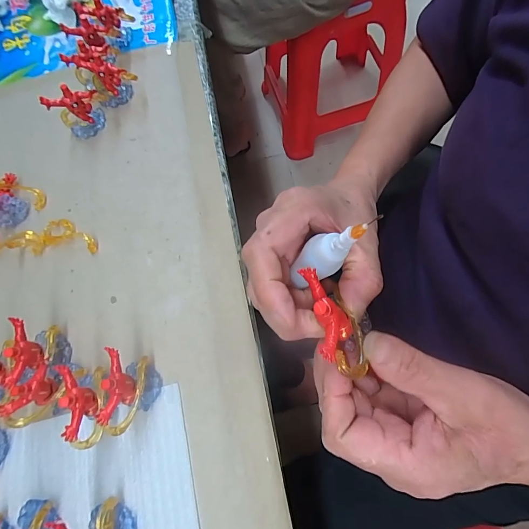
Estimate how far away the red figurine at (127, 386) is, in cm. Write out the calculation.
Edge pixels: (114, 348), (114, 435)
True span ≈ 6.4 cm
Span in pixels = 435 − 348 = 87 px
Focal length ≈ 330 px
Depth = focal length × true span ÷ span in pixels = 330 × 6.4 ÷ 87 = 24.3 cm
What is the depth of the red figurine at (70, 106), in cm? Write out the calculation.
Edge pixels: (60, 85), (104, 127)
True span ≈ 6.3 cm
Span in pixels = √((104 − 60)² + (127 − 85)²) = 61 px
Depth = focal length × true span ÷ span in pixels = 330 × 6.3 ÷ 61 = 34.1 cm
